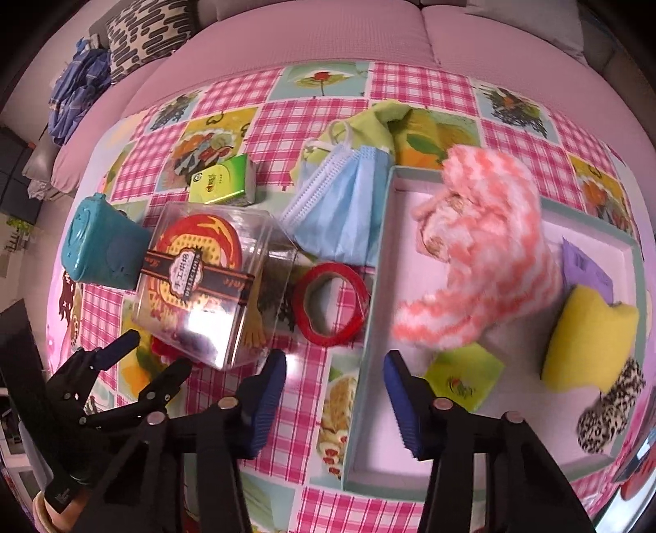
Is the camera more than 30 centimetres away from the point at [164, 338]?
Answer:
No
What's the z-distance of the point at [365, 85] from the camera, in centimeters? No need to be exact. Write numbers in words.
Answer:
Twenty-two centimetres
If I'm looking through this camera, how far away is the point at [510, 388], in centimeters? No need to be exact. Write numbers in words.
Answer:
Fifteen centimetres
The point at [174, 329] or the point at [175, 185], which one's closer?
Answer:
The point at [174, 329]
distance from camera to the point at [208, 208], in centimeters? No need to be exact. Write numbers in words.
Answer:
Fifteen centimetres
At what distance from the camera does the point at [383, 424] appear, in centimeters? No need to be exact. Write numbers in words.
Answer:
Sixteen centimetres
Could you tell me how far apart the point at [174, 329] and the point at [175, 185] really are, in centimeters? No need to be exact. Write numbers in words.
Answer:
Nineteen centimetres
